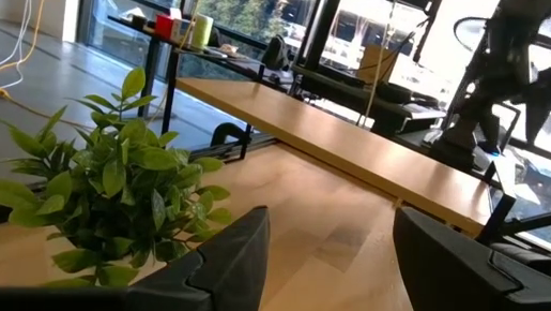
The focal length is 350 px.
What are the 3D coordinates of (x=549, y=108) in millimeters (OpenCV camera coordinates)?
(394, -67, 465)

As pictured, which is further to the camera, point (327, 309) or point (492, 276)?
point (327, 309)

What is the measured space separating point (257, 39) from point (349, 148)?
9.653 feet

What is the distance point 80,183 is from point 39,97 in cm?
279.9

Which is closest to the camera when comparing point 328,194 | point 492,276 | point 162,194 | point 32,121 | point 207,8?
point 492,276

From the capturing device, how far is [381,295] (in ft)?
1.309

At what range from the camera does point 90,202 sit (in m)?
0.250

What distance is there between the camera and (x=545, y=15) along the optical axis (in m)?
0.452

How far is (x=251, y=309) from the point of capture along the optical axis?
84mm

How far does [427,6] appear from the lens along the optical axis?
1.226 m

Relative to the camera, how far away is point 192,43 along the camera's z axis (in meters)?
2.486

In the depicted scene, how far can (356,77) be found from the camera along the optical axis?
130.8cm

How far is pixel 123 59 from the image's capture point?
3710 mm

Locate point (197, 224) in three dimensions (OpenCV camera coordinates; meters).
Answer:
(-0.060, 0.053, 0.271)

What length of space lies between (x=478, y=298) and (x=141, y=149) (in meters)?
0.227

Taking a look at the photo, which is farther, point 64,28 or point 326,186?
point 64,28

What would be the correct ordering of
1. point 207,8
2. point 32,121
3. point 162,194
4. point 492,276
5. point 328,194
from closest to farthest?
point 492,276, point 162,194, point 328,194, point 32,121, point 207,8

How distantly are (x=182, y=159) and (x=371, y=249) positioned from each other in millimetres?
345

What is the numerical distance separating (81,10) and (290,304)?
440.7cm

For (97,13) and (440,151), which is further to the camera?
(97,13)

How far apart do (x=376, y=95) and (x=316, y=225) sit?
0.692 metres

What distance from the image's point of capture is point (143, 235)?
25.2 centimetres

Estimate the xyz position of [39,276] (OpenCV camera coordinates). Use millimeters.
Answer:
(-191, 98, 291)
